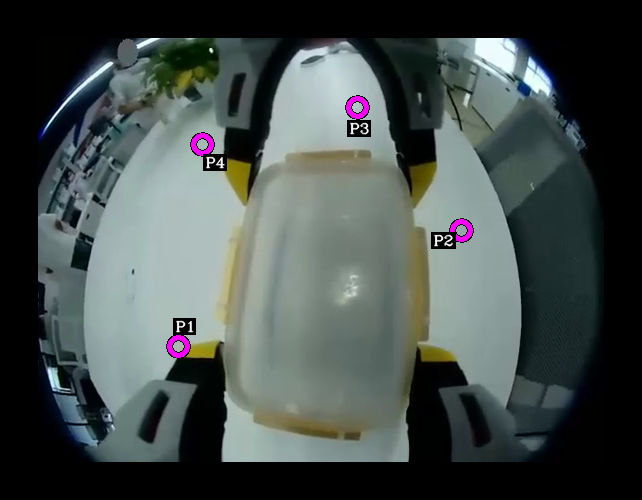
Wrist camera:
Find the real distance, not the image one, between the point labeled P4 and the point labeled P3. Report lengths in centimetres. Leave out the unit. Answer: 31.3
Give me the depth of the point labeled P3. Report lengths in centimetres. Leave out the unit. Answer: 25.5
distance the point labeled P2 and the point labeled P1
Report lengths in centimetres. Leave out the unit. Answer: 36.1
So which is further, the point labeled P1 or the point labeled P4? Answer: point labeled P4
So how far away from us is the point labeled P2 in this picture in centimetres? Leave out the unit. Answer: 16.4
